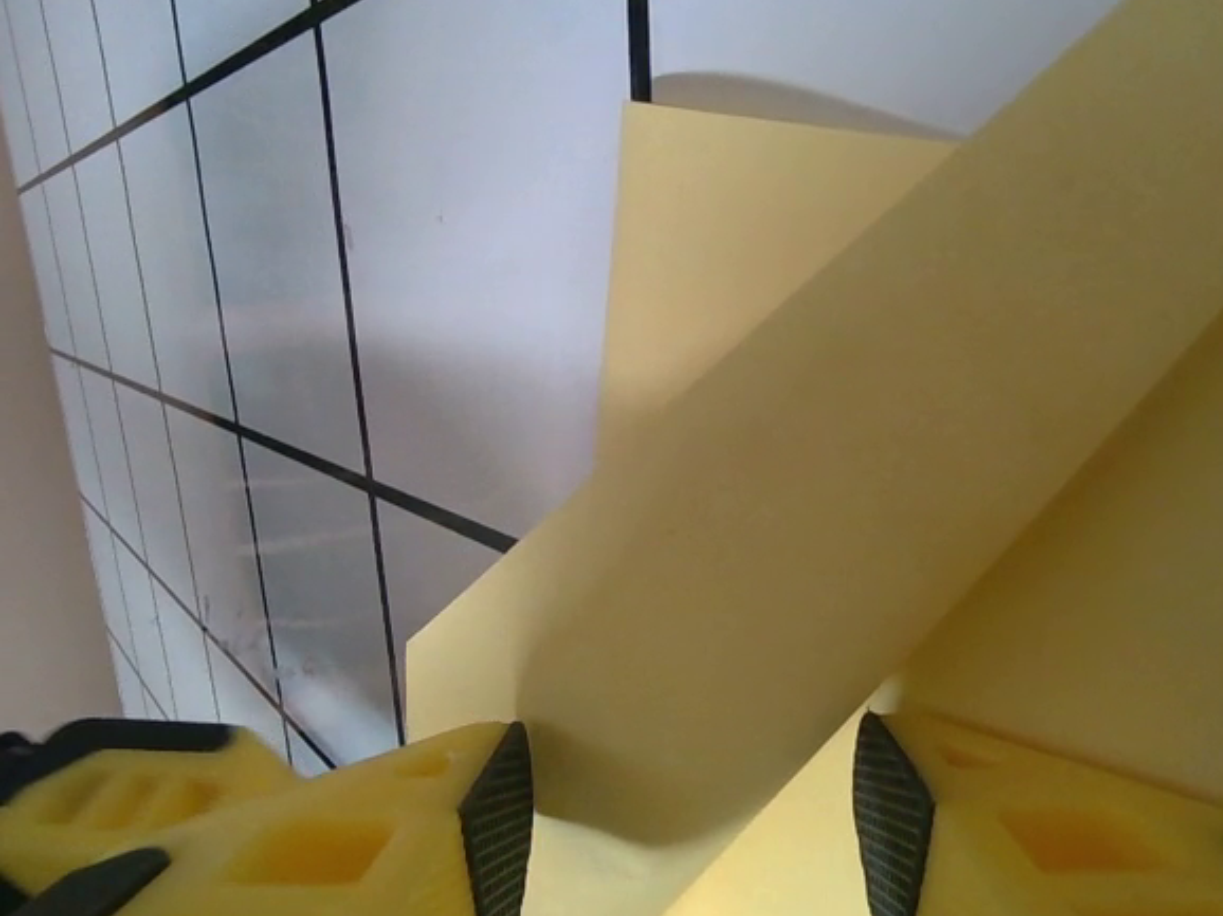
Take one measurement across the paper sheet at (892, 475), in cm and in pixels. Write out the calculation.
Actual span ≈ 3.0 cm
Edge pixels: (757, 330), (980, 570)
Span in the image = √((980 − 757)² + (570 − 330)²) = 328 px
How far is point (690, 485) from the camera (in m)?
0.085
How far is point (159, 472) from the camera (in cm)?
36.7
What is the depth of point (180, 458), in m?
0.330
